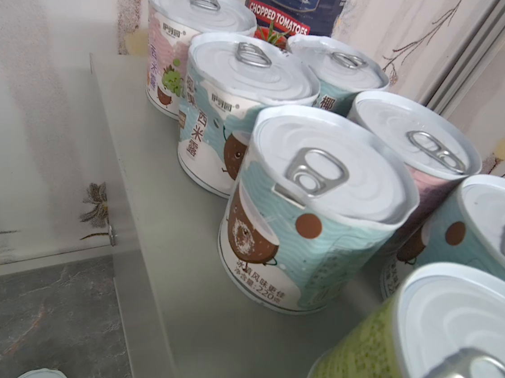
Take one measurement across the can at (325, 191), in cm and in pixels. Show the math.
Physical span ≈ 9.4 cm
Edge pixels: (284, 312), (350, 121)
Apparent span = √((350 − 284)² + (312 − 121)²) = 202 px
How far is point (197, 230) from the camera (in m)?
0.164
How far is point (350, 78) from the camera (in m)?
0.198
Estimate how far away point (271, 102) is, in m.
0.143
